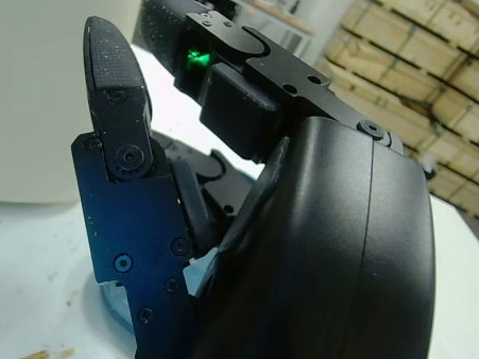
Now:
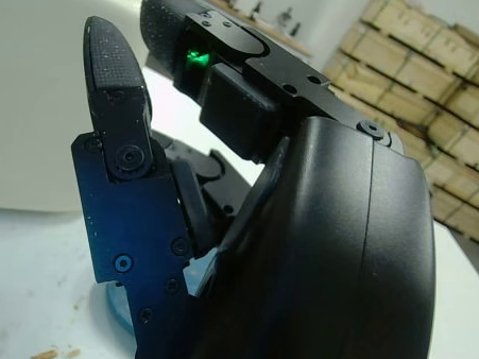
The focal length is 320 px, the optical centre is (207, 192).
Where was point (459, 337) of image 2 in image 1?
[470, 319]
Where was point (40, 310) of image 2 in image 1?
[30, 308]
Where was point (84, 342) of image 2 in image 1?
[78, 341]
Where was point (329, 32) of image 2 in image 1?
[330, 8]
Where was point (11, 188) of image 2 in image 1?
out of view
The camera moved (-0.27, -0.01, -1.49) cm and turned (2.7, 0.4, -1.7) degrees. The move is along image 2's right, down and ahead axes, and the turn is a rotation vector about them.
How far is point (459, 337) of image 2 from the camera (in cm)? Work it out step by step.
Same point in image 1: (470, 319)
Lens distortion: small
Without the rotation = (470, 319) rotated by (-2.7, -0.4, 1.7) degrees = (468, 344)
Shift in x = 468 - 459 = 9 px, too small to triangulate
Depth ~ 34.5 cm
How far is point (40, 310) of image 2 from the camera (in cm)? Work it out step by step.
Same point in image 1: (30, 308)
Lens distortion: small
Without the rotation = (30, 308) rotated by (-2.7, -0.4, 1.7) degrees = (20, 320)
Shift in x = 20 - 40 = -20 px
Pixels from centre = 20 - 207 = -187 px
Depth = (focal length * move right - pixels from centre * move ahead) / shift = (320 * (-0.27) - (-187) * (-1.49)) / (-20) = (-86.4 - 278.63) / (-20) = -365.03 / (-20) = 18.3 cm
